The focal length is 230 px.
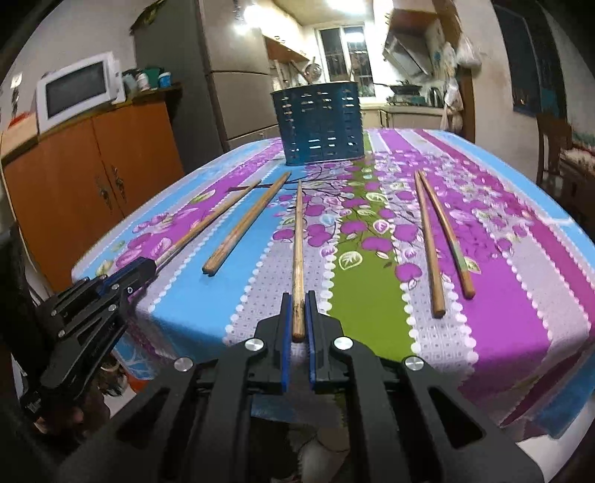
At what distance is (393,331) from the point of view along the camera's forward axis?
0.107 meters

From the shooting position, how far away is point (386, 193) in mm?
241

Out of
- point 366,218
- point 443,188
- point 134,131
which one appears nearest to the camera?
point 366,218

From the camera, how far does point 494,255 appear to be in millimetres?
130

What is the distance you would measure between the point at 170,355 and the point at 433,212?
277 millimetres

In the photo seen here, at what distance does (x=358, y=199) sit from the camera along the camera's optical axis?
9.33 inches

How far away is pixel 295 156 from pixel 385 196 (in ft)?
0.683

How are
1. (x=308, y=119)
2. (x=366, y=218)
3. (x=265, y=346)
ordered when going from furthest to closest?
(x=308, y=119) > (x=366, y=218) > (x=265, y=346)

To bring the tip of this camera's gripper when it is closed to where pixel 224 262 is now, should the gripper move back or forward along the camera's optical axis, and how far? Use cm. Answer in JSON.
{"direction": "forward", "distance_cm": 5.6}

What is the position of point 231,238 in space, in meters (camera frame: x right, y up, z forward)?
(-0.063, 0.007, 0.207)

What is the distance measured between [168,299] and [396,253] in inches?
7.06

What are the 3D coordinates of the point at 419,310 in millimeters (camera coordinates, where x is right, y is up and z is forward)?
(69, -37, 113)

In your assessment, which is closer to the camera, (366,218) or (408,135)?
(366,218)

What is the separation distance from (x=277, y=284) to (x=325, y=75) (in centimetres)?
384.4

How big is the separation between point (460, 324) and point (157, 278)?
0.783 ft

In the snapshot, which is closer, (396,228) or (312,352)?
(312,352)

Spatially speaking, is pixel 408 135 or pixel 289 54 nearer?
pixel 408 135

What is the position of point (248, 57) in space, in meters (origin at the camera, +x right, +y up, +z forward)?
(-0.280, 1.032, 0.913)

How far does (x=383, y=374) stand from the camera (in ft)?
0.221

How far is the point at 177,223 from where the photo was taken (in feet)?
0.922

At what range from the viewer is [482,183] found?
23.4 cm

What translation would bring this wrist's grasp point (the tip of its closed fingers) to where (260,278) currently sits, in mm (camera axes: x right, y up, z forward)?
(-29, 13, 32)

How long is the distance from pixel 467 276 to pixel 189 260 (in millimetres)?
228

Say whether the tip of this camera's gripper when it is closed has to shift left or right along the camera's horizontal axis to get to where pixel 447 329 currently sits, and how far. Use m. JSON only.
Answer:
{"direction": "right", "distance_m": 0.078}

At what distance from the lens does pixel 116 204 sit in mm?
663

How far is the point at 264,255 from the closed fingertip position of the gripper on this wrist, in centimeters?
6.8

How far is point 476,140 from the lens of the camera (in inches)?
41.45
